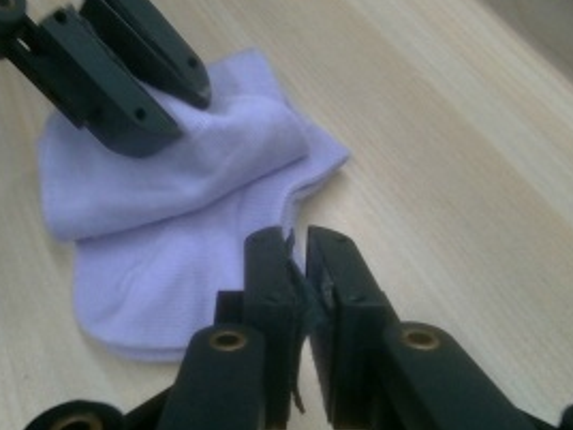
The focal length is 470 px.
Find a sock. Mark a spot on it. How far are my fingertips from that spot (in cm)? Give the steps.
Where the fingertips would meet: at (288, 260), depth: about 11.2 cm
Sock: at (152, 206), depth: about 14.0 cm
Forward = object depth - fingertip depth = 14.0 - 11.2 = 2.8 cm
Right of the fingertips: about -3.9 cm
Down from the fingertips: about -1.5 cm
Total distance = sqrt(forward^2 + right^2 + down^2) = sqrt(2.8^2 + (-3.9)^2 + (-1.5)^2) = 5.0 cm
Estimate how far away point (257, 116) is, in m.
0.138
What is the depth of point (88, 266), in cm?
14.8
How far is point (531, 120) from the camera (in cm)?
16.5
